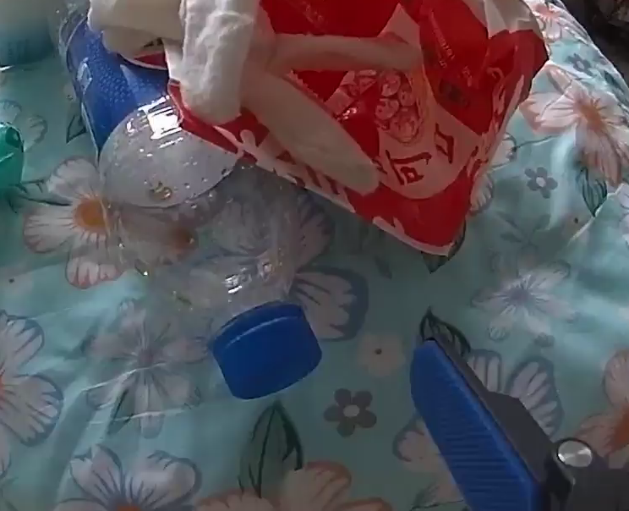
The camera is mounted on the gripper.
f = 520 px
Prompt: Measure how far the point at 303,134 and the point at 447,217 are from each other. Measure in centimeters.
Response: 7.1 cm

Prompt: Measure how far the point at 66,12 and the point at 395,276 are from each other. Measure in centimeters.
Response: 21.1 cm

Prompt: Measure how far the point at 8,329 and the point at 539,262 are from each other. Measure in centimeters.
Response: 22.8 cm

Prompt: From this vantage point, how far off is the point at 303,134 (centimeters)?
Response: 16.6 cm

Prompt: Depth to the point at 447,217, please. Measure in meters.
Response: 0.202 m

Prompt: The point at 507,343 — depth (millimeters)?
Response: 201 mm

